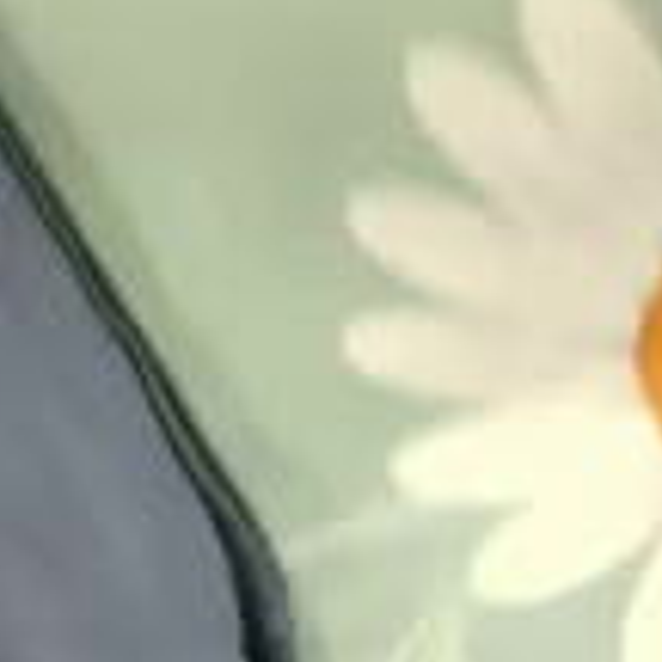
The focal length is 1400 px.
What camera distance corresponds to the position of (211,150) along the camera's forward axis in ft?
0.72

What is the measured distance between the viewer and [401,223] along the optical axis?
0.21 meters

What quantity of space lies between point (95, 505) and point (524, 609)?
0.08m

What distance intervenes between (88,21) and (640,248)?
0.09 metres

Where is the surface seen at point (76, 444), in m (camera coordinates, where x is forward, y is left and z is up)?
(0.254, 0.046, -0.021)

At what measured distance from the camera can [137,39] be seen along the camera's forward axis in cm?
21.7

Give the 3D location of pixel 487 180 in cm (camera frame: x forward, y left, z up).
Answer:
(20.2, -2.2, 2.1)

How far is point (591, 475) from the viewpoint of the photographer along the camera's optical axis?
214mm

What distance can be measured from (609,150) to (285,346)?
0.06 meters

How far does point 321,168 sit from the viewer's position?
0.21 meters

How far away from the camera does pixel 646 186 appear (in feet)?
0.63

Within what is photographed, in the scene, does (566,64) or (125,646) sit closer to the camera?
(566,64)

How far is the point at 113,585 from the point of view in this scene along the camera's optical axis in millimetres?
266

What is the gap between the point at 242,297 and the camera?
0.23 metres

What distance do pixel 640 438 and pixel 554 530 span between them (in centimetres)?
2.2

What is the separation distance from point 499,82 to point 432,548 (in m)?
0.08

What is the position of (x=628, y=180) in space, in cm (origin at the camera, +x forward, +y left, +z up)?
(19.3, -4.0, 2.0)

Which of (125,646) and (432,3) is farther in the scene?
(125,646)

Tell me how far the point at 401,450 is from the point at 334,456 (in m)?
0.01

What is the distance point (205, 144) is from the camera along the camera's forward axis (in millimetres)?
219
